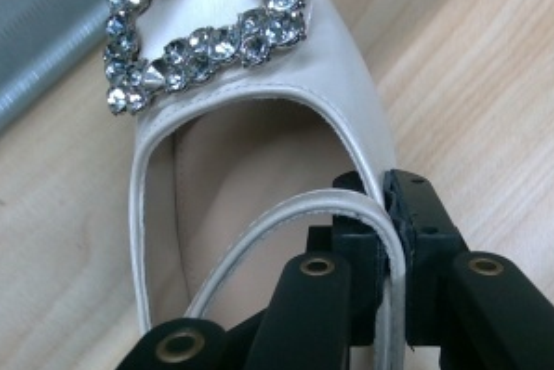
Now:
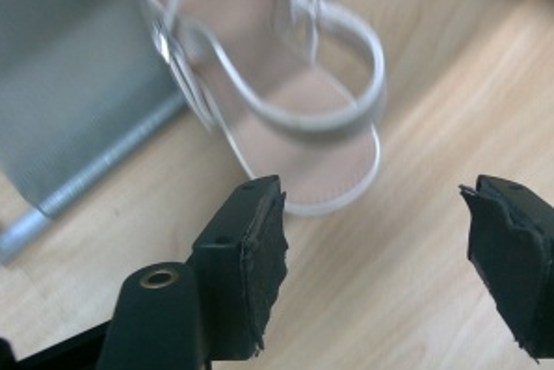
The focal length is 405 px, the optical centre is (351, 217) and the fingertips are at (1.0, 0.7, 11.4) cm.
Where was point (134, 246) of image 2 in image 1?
[31, 247]
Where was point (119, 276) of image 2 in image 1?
[12, 288]
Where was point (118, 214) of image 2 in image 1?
[3, 204]
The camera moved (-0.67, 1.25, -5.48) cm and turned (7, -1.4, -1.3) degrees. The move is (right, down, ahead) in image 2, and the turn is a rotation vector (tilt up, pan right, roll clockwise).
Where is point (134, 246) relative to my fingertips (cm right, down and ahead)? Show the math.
Same point in image 1: (31, 247)
Lens distortion: small
With the camera's turn undone = (31, 247) rotated by (-7, 1.4, 1.3) degrees = (41, 289)
Parallax in x = 41 - 134 = -93 px
Pixels from centre = 41 - 351 = -310 px
Depth = (focal length · move right - pixels from centre · move ahead) / parallax = (405 · (-0.67) - (-310) · (-5.48)) / (-93) = (-271.35 - 1698.8) / (-93) = -1970.15 / (-93) = 21.2 cm
Right of the camera = (x - centre x) · depth / focal length = (134 - 351) · 21.2 / 405 = -11.4 cm
Down from the camera = (y - centre y) · depth / focal length = (246 - 217) · 21.2 / 405 = 1.5 cm
Offset = (right, down, depth) - fingertips = (-11.4, 1.5, 21.2) - (1.0, 0.7, 11.4) = (-12.4, 0.8, 9.8) cm
Between the fingers? no
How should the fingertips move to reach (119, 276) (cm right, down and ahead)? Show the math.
Same point in image 1: (12, 288)
Lens distortion: small
With the camera's turn undone = (12, 288) rotated by (-7, 1.4, 1.3) degrees = (17, 331)
Parallax in x = 17 - 119 = -102 px
Pixels from centre = 17 - 351 = -334 px
Depth = (focal length · move right - pixels from centre · move ahead) / parallax = (405 · (-0.67) - (-334) · (-5.48)) / (-102) = (-271.35 - 1830.32) / (-102) = -2101.67 / (-102) = 20.6 cm
Right of the camera = (x - centre x) · depth / focal length = (119 - 351) · 20.6 / 405 = -11.8 cm
Down from the camera = (y - centre y) · depth / focal length = (276 - 217) · 20.6 / 405 = 3.0 cm
Offset = (right, down, depth) - fingertips = (-11.8, 3.0, 20.6) - (1.0, 0.7, 11.4) = (-12.8, 2.3, 9.2) cm
Between the fingers? no
